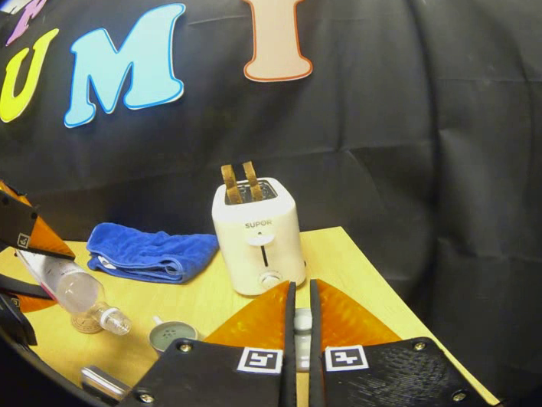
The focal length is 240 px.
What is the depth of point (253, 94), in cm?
52.0
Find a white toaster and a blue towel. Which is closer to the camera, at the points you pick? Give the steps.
White toaster: at (256, 223), depth ≈ 32.9 cm
Blue towel: at (140, 256), depth ≈ 42.8 cm
Depths: 32.9 < 42.8
Closer to the camera: white toaster
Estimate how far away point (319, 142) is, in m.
0.581
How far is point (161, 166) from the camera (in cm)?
50.0
